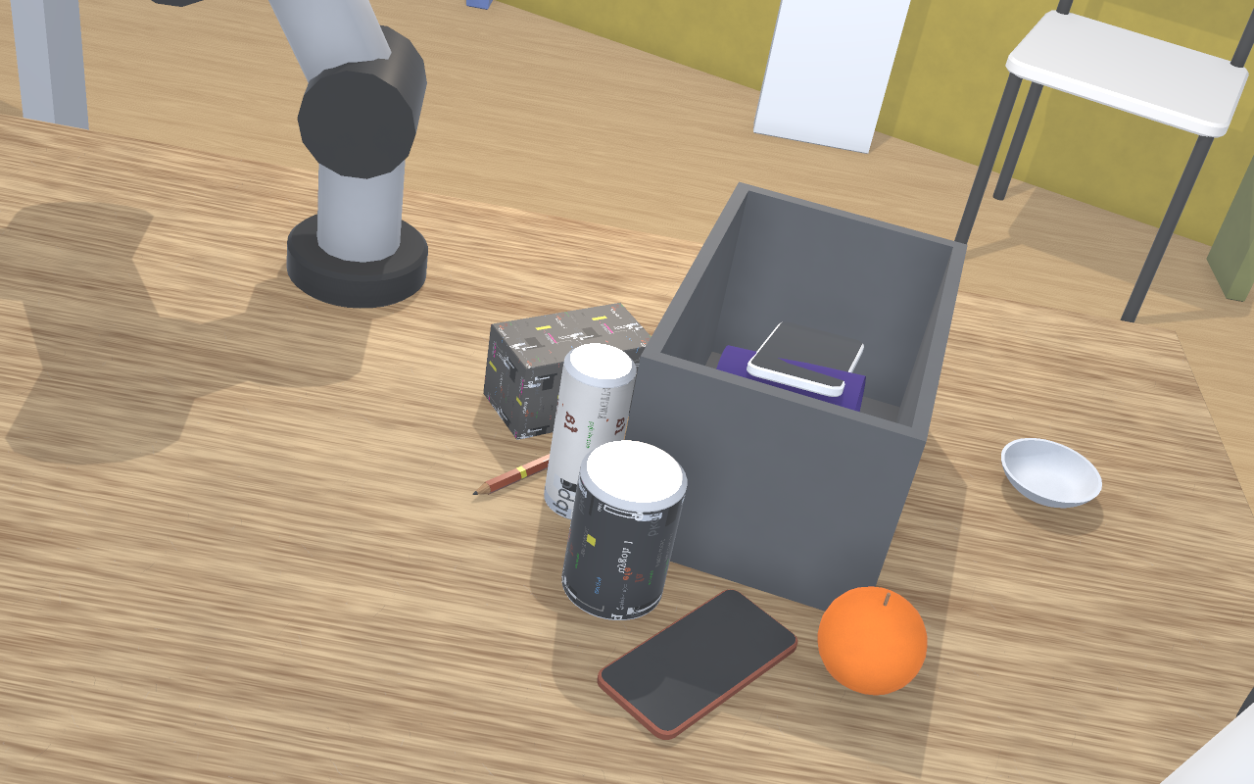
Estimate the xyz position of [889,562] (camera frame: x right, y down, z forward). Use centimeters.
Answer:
(20.4, 13.2, 107.0)

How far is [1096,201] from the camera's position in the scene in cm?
332.7

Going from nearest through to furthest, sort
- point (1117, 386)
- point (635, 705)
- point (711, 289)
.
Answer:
point (635, 705)
point (711, 289)
point (1117, 386)

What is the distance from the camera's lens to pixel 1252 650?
3.448ft

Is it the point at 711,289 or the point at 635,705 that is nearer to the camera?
the point at 635,705

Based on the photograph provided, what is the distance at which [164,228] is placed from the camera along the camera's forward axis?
4.275 ft

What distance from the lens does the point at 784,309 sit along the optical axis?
1.22m

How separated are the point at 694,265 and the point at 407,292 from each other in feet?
1.06

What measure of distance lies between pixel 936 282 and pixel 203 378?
0.61 meters

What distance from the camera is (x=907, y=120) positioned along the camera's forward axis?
11.321ft

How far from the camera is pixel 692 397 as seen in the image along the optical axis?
0.95 m

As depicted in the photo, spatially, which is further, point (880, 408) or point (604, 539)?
point (880, 408)

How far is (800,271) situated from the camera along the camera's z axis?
1.20 meters

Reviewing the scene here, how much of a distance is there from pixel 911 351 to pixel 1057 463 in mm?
158

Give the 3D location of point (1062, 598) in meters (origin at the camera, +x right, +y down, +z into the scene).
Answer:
(0.337, 0.160, 1.066)

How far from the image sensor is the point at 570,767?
86.3cm

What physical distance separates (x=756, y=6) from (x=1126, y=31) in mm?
931
